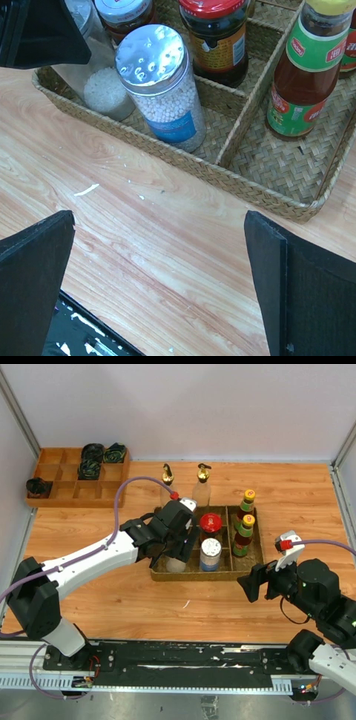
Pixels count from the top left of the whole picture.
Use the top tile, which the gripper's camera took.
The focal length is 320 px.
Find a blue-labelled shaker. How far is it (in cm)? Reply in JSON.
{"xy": [163, 84], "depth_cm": 24.1}
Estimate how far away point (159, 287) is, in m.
0.341
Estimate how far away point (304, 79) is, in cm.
24.9
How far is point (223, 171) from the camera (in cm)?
30.0
